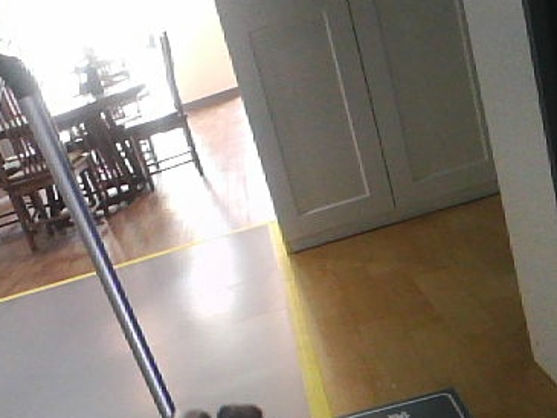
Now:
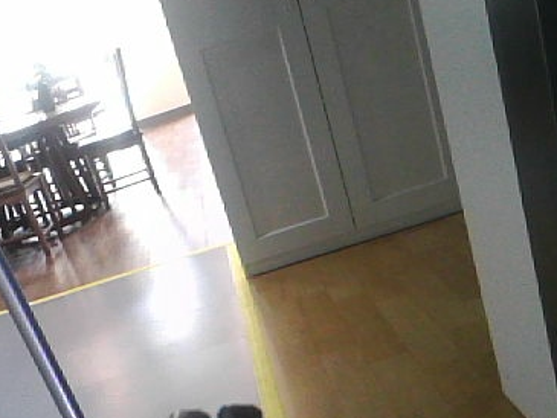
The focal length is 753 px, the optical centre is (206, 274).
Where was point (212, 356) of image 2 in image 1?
[254, 325]
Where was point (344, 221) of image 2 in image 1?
[384, 201]
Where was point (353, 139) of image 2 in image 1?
[394, 120]
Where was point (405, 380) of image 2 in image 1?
[439, 348]
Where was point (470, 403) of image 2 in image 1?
[501, 369]
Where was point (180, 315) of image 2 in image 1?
[223, 288]
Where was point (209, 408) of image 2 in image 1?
[251, 372]
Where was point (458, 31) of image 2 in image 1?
[496, 12]
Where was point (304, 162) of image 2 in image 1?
[346, 142]
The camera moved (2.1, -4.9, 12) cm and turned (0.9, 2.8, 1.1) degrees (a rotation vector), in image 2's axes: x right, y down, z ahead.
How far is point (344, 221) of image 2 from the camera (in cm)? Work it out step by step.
Match in image 1: (384, 201)
Lens distortion: small
Without the rotation = (384, 201) rotated by (-0.9, -2.8, -1.1) degrees = (344, 211)
Parallax in y = 211 - 221 = -10 px
Pixels from centre = 211 - 274 = -63 px
Depth = (focal length · move down - pixels from centre · move ahead) / parallax = (753 · (-4.9) - (-63) · 12) / (-10) = (-3689.7 - (-756)) / (-10) = -2933.7 / (-10) = 293.4 cm
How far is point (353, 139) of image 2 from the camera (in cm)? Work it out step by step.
Match in image 1: (394, 120)
Lens distortion: small
Without the rotation = (394, 120) rotated by (-0.9, -2.8, -1.1) degrees = (352, 131)
Parallax in y = 131 - 139 = -8 px, too small to triangulate
Depth by eye ≈ 277.6 cm
